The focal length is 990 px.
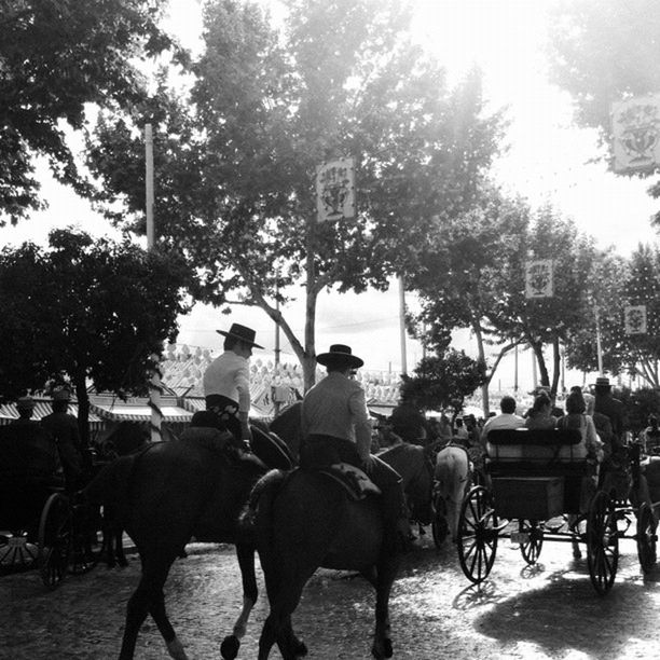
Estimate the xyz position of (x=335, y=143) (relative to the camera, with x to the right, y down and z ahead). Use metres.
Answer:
(0.14, -4.31, 22.95)

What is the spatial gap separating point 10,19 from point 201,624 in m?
12.1

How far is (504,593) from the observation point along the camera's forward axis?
400 inches

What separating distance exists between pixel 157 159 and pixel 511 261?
70.0ft

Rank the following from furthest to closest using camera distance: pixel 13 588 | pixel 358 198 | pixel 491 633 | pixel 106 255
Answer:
pixel 358 198 > pixel 106 255 > pixel 13 588 > pixel 491 633

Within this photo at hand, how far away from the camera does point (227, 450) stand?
7.91 m

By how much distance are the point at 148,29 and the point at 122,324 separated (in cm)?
593

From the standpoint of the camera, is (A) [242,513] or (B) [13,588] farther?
(B) [13,588]

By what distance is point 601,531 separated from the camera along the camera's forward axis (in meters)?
10.0

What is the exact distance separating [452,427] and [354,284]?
446cm

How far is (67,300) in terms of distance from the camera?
1634cm

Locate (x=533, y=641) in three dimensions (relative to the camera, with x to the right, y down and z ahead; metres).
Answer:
(1.60, 2.44, 7.78)

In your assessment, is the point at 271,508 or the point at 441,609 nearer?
the point at 271,508

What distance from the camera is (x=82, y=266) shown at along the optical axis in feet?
55.4

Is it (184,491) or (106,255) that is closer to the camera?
(184,491)

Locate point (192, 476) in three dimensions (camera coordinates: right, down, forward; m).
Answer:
(-1.06, 1.13, 7.64)

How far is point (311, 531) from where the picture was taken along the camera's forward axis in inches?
259

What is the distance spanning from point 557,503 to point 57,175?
550 inches

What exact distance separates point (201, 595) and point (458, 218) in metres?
17.6

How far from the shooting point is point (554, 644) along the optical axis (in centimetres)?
763

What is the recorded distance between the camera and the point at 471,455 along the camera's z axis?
69.5 ft

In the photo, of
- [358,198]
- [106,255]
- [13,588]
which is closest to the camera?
[13,588]

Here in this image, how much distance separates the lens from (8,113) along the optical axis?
17672 millimetres
